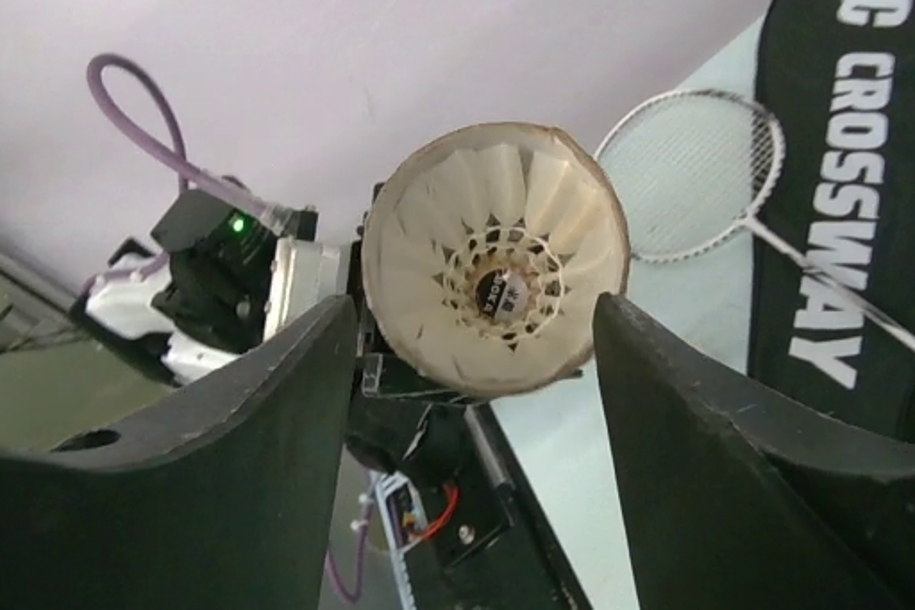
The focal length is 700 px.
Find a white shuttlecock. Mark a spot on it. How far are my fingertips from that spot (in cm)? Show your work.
Where the fingertips would meet: at (473, 309), depth ≈ 14.9 cm
White shuttlecock: at (494, 247), depth ≈ 17.8 cm
Forward = object depth - fingertip depth = 17.8 - 14.9 = 2.9 cm
Right of the fingertips ≈ 0.5 cm
Down from the fingertips ≈ -1.2 cm
Distance = √(forward² + right² + down²) = √(2.9² + 0.5² + (-1.2)²) = 3.2 cm
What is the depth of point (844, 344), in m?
0.51
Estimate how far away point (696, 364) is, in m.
0.10
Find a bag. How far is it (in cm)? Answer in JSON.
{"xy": [883, 27], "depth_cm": 69.7}
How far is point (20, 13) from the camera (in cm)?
66.6
